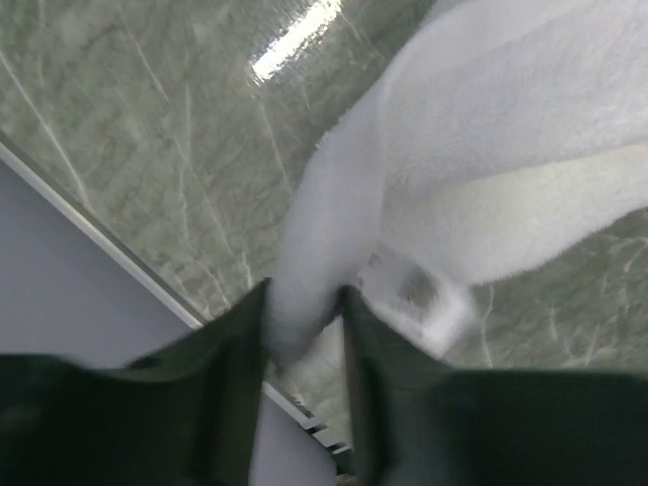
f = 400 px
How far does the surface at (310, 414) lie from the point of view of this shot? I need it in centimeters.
34.5
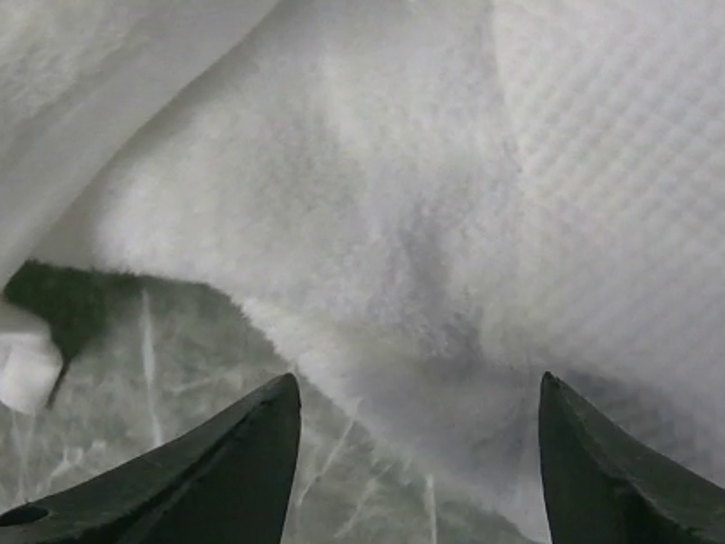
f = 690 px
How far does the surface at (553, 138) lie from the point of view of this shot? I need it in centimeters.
14.4
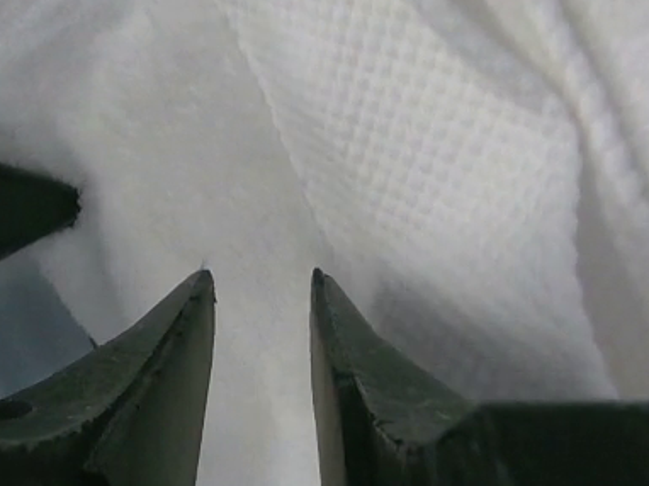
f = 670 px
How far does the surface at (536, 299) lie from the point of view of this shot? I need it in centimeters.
15.2
